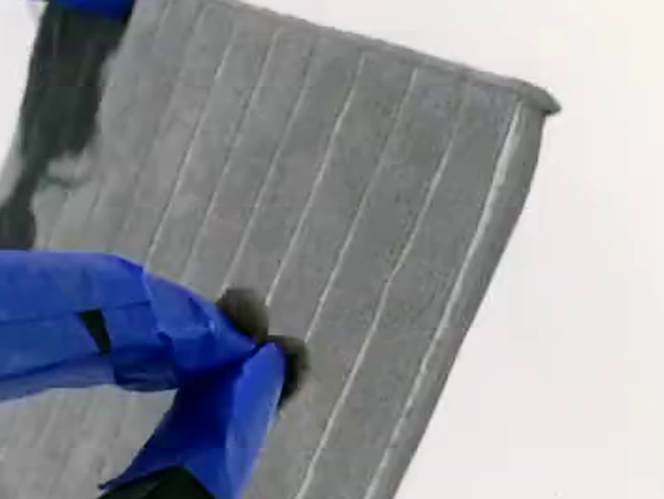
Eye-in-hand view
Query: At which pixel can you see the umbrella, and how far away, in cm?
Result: I can't spot any umbrella.
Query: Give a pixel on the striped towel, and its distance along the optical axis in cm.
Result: column 348, row 191, 27.9cm
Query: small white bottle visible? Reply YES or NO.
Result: NO
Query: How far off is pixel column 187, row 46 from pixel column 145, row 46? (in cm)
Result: The Euclidean distance from pixel column 145, row 46 to pixel column 187, row 46 measures 2.9cm.
